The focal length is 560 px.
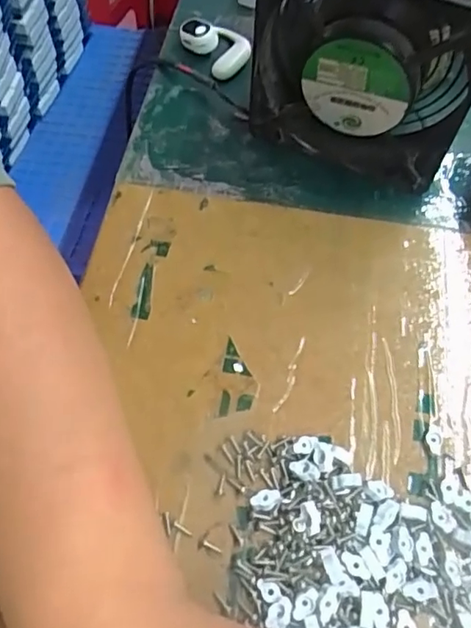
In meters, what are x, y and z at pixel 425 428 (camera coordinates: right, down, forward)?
(0.093, 0.056, 0.273)

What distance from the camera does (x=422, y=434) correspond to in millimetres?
271

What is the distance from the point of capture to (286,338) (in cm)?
29.3

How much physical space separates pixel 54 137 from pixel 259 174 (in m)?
0.534

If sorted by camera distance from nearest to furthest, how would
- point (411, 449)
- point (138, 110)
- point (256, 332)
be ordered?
point (411, 449) < point (256, 332) < point (138, 110)

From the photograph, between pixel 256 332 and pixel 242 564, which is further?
pixel 256 332

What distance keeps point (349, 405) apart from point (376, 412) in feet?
0.045

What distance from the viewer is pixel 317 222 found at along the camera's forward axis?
1.072 feet

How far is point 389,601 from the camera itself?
235 millimetres

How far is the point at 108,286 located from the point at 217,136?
128 mm

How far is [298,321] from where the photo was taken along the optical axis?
0.978 feet

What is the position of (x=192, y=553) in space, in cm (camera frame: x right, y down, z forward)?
(-1.9, 10.5, 24.7)

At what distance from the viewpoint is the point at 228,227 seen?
32.6 centimetres

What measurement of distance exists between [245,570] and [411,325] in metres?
0.148

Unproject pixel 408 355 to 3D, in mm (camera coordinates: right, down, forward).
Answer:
(90, 21, 290)

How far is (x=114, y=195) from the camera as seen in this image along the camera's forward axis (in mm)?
336

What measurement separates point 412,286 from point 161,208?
15.3 cm

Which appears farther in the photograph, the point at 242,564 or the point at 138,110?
the point at 138,110

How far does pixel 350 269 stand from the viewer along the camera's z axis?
313 millimetres

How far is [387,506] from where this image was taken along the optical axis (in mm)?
250

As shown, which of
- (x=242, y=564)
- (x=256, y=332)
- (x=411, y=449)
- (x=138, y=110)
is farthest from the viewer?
(x=138, y=110)

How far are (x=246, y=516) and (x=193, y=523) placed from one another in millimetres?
24

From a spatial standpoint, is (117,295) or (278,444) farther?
(117,295)
